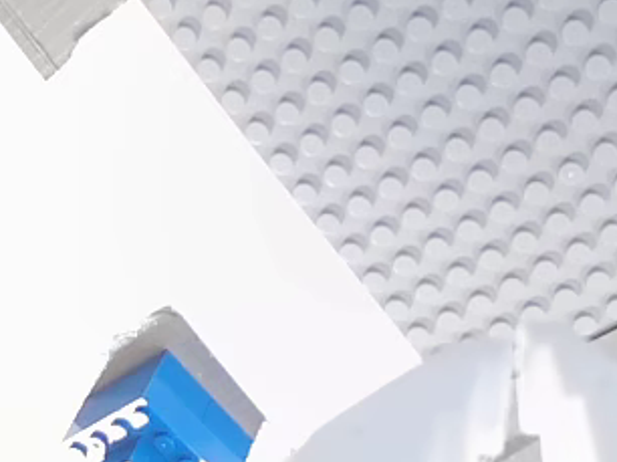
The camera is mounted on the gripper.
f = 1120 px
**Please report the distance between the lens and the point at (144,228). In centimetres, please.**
The camera is 24.4 centimetres from the point at (144,228).

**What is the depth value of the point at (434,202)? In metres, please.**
Maybe 0.224 metres.

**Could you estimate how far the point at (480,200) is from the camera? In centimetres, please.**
About 22.2 centimetres from the camera.

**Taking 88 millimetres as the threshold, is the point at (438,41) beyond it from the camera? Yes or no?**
Yes.

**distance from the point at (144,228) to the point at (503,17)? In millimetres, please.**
93 millimetres

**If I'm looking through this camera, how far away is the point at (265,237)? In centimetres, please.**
Roughly 23.8 centimetres from the viewpoint.

